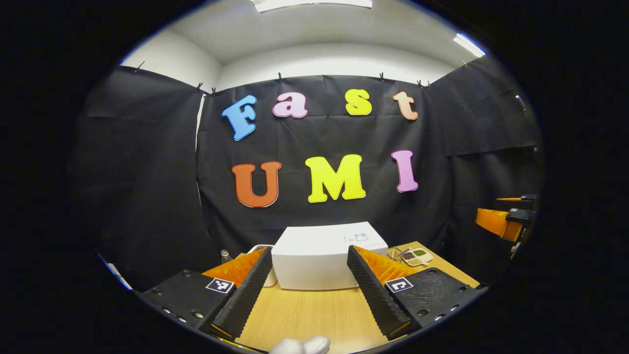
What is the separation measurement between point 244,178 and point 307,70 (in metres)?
1.012

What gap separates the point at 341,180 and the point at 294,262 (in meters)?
0.587

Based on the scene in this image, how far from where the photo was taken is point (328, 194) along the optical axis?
890mm

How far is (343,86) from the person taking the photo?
0.911 meters

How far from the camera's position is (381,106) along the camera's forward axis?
2.977 feet

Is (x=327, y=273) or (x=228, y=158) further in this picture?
(x=228, y=158)

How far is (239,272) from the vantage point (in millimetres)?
90

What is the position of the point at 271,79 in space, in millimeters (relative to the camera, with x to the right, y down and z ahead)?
(-302, -848, 935)

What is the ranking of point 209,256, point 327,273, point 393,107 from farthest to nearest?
point 393,107, point 209,256, point 327,273

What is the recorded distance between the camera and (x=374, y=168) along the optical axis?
0.890m

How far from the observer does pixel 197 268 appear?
24.87 inches

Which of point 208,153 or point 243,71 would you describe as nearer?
point 208,153

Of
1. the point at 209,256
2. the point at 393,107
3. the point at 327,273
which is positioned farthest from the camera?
the point at 393,107

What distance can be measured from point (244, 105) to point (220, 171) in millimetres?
523

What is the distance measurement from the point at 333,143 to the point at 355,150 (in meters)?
0.140

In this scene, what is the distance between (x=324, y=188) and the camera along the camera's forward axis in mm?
894

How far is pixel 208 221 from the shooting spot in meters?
0.810

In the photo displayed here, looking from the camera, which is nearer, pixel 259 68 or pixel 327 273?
pixel 327 273

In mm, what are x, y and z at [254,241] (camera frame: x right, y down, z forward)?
(-349, 431, 836)

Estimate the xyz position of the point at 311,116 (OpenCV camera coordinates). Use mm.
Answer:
(-4, -435, 906)

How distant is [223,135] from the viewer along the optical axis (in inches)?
34.20

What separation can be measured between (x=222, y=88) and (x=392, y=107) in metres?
1.333

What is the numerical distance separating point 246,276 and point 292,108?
39.65 inches
